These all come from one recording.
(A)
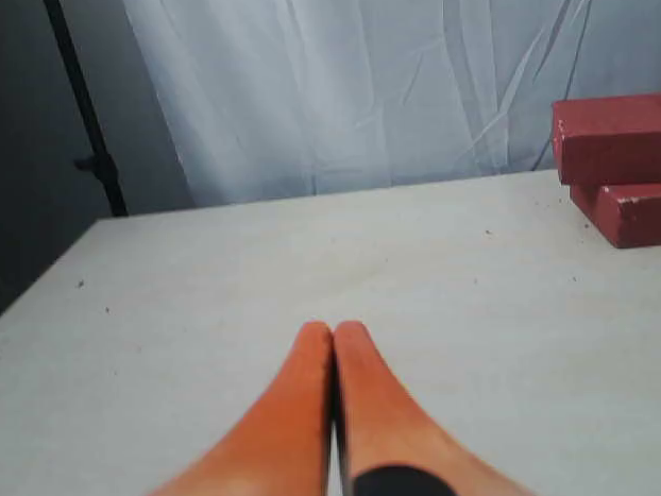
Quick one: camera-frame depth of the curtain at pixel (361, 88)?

approx. 67.3 centimetres

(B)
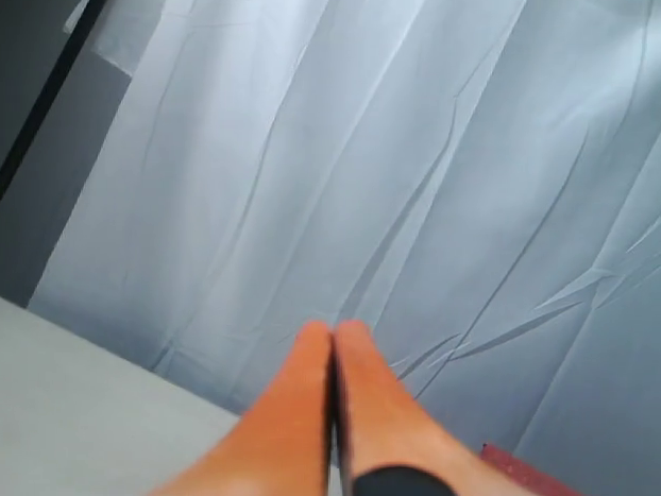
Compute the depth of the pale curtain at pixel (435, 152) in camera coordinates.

approx. 71.4 centimetres

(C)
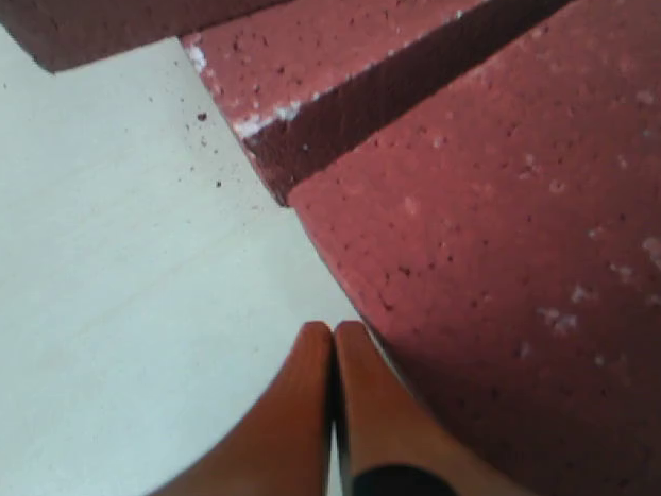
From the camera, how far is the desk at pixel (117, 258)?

approx. 17.6 centimetres

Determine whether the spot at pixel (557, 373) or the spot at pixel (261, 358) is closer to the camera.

the spot at pixel (557, 373)

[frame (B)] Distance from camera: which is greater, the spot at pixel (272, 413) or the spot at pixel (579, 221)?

the spot at pixel (579, 221)

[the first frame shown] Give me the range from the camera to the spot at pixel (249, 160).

approx. 73.7 centimetres

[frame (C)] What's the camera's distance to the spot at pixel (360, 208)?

approx. 11.0 centimetres

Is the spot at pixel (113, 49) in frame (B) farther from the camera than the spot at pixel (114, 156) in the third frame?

yes

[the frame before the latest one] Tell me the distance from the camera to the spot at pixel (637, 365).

approx. 75.9 centimetres

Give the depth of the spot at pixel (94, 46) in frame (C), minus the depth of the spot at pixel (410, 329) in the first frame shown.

-31.3 centimetres

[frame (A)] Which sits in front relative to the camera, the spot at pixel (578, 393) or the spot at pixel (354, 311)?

the spot at pixel (578, 393)

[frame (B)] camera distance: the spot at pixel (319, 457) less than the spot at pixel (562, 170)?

yes

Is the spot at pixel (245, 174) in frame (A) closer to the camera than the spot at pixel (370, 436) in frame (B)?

no

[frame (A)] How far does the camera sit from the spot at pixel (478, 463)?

approx. 6.8 centimetres

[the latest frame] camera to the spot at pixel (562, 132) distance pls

approx. 11.1 centimetres

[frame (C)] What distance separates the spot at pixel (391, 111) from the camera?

approx. 15.6 centimetres

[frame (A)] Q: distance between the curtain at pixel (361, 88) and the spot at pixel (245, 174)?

approx. 20.7 centimetres

